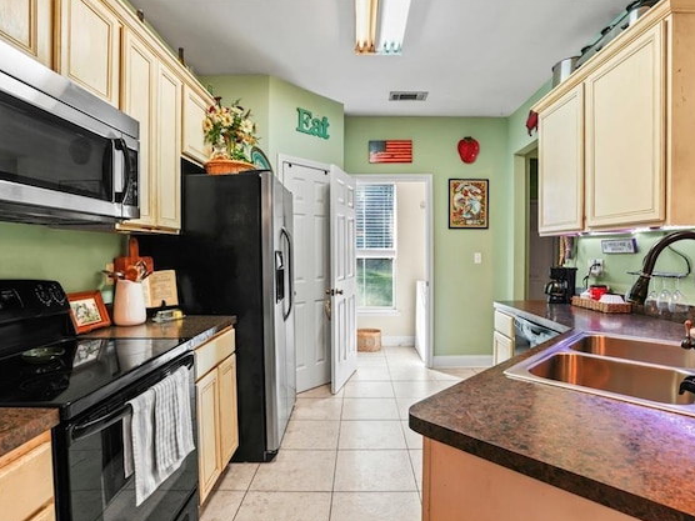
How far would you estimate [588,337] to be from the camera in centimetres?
159

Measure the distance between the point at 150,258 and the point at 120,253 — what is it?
0.60ft

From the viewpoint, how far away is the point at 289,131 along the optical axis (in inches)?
131

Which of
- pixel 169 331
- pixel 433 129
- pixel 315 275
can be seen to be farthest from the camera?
pixel 433 129

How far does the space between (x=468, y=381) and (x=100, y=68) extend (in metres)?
1.86

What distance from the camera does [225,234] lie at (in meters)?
2.27

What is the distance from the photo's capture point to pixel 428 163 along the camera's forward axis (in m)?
4.15

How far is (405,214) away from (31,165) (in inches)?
173

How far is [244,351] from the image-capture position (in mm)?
2260

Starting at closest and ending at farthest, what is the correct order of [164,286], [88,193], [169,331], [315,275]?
[88,193]
[169,331]
[164,286]
[315,275]

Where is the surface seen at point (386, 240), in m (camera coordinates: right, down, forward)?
(0.56, -0.28, 5.23)

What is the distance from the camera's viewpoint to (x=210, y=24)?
2501 millimetres

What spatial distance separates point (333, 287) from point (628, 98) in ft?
7.86

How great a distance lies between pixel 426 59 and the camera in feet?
9.51

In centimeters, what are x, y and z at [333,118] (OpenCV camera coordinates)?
(-14, -141, 372)

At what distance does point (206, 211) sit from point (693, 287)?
2.64 metres

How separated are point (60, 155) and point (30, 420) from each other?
32.6 inches

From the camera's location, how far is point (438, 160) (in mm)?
4141

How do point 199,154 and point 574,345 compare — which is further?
point 199,154

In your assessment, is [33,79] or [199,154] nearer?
[33,79]

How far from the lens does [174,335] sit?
1.72 metres

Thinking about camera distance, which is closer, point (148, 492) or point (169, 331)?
point (148, 492)

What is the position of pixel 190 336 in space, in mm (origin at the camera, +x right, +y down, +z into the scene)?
(-689, 336, 1676)
